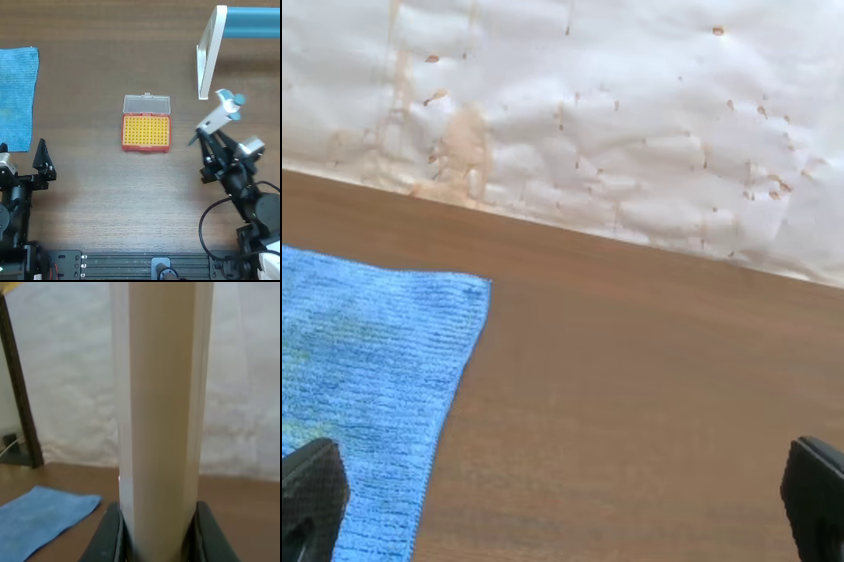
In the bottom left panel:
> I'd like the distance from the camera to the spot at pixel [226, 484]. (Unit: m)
0.601 m.
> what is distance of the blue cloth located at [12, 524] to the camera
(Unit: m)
0.640 m.
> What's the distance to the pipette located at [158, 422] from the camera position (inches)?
2.5 in.
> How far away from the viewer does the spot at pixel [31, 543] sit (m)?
0.543 m.
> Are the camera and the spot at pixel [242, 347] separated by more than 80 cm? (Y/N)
N.
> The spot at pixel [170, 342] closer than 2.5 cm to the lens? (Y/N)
N.
